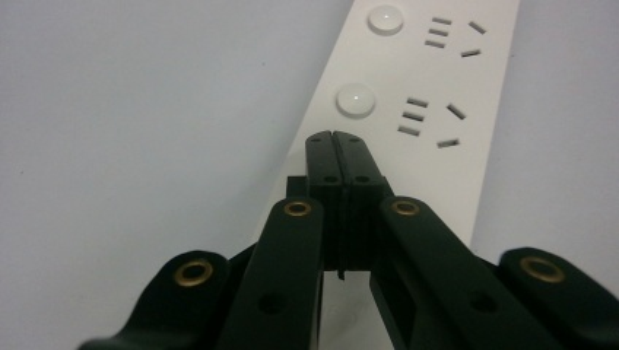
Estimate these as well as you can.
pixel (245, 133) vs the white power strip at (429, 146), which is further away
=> pixel (245, 133)
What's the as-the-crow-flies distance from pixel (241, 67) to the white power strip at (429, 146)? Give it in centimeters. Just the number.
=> 11.4
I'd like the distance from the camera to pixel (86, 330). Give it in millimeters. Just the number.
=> 133
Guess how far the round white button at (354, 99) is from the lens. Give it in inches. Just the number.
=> 4.9
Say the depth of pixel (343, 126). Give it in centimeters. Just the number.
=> 12.4
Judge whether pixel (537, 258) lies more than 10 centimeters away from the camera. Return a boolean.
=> false
